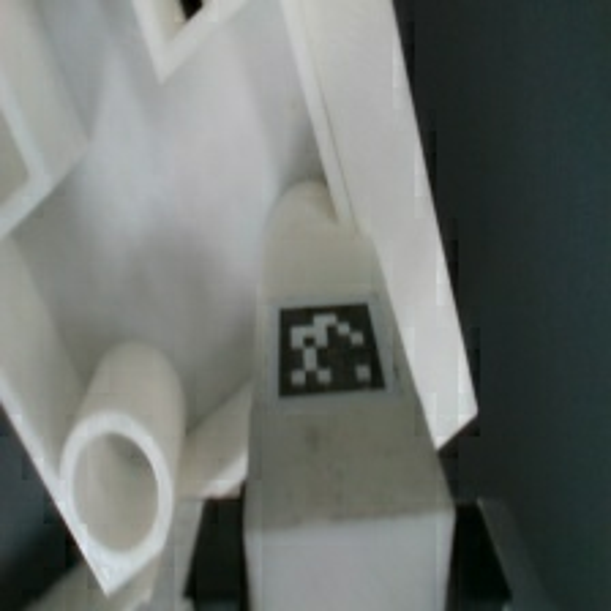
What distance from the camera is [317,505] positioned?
2.56 inches

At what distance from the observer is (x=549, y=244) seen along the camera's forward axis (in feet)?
0.52

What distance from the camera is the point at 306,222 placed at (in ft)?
0.42

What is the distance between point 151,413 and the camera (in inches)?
5.32

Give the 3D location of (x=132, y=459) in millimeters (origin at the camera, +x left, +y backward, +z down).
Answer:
(66, -160, 33)

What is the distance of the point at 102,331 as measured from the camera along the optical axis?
0.15 meters

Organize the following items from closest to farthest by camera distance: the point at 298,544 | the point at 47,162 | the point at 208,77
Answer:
the point at 298,544 < the point at 47,162 < the point at 208,77

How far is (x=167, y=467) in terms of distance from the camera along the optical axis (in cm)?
13.6

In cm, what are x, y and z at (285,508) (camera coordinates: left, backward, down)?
(0.4, -6.5, 1.8)

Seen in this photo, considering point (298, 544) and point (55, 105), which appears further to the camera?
point (55, 105)

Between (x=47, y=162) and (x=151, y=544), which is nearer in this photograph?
(x=47, y=162)

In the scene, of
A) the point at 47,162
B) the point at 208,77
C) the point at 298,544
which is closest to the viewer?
the point at 298,544

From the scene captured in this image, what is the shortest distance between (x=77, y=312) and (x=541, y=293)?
0.17 metres

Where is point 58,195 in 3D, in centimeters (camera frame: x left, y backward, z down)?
(8.0, -13.8, -1.9)

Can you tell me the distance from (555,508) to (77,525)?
0.19m

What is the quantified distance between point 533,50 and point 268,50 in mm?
87

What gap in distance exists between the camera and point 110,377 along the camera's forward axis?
13.8 cm

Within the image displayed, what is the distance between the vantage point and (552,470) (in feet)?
0.60

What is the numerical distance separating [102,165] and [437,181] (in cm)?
11.1

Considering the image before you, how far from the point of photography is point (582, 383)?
175mm

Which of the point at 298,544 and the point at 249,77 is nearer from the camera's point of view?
the point at 298,544

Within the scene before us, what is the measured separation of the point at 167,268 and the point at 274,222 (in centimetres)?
3.8
